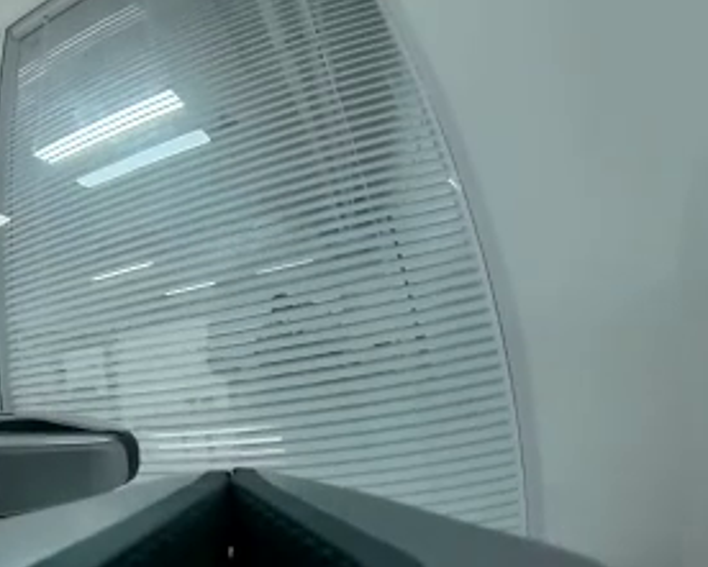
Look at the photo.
In this image, the depth of the spot at pixel <268, 447> is roughly 67.6 cm.
In camera coordinates, the spot at pixel <70, 178> has a depth of 75.5 cm.
The direct distance between the spot at pixel <283, 75> and the spot at pixel <268, 447> works out to 75.5 cm.
The range from the camera to the spot at pixel <168, 452> is 67.8 cm.
In this image, the depth of the spot at pixel <283, 75> is roughly 76.0 cm.
